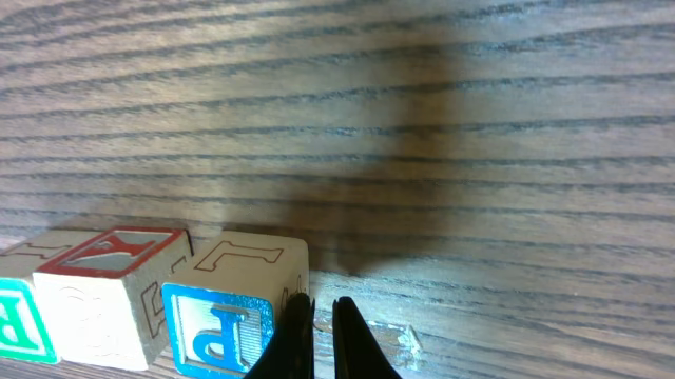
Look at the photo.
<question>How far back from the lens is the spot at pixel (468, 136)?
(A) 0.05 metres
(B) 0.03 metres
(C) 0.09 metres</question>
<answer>C</answer>
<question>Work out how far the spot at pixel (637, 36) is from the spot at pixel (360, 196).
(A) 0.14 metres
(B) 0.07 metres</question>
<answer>B</answer>
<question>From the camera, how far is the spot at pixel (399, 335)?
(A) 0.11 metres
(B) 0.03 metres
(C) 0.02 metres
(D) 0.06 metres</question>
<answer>A</answer>
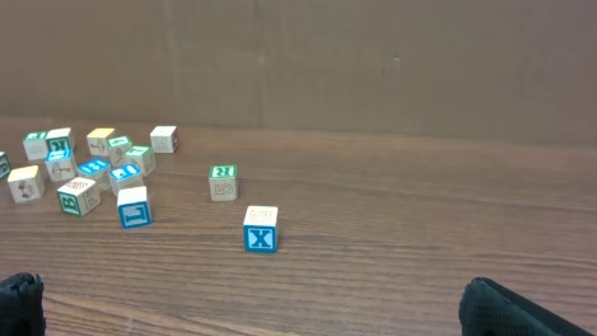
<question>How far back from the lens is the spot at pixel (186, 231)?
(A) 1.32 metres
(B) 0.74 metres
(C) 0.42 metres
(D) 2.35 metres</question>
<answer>C</answer>
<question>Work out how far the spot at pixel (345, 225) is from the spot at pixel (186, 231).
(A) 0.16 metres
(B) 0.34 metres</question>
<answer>A</answer>
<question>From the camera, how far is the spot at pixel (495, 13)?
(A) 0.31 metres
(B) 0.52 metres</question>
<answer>B</answer>
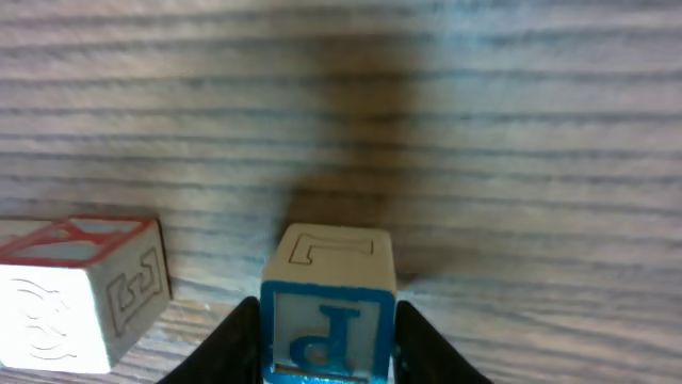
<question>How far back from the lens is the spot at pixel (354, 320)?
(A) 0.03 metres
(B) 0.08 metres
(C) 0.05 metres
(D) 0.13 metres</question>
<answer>B</answer>
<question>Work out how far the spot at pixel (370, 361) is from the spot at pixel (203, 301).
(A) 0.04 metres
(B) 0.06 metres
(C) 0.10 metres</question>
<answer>B</answer>
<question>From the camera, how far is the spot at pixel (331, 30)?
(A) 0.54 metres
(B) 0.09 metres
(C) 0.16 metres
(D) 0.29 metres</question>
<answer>B</answer>
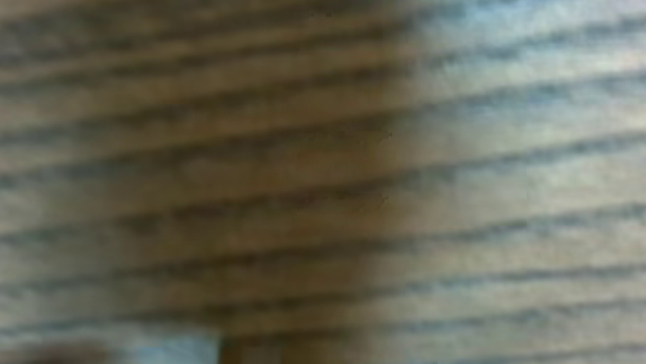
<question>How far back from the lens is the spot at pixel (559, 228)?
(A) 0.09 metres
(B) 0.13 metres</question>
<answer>A</answer>
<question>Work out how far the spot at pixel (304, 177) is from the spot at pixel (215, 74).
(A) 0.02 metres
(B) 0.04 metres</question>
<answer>A</answer>
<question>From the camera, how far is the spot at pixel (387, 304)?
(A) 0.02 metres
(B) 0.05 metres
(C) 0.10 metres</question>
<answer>C</answer>
